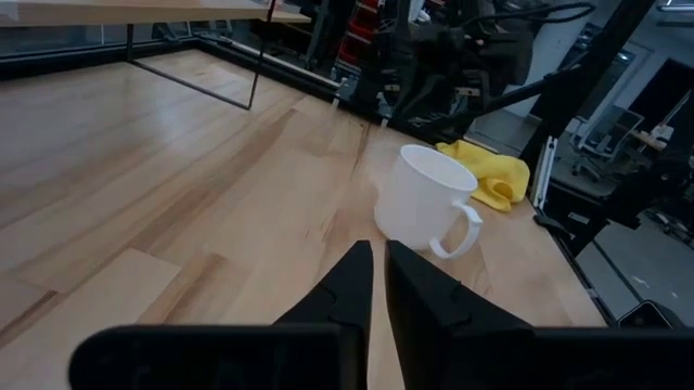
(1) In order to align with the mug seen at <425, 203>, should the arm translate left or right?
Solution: right
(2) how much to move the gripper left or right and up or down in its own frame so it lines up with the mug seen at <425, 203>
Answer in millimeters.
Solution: 63 right / 66 down
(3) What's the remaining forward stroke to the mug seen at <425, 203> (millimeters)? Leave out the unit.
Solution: 224
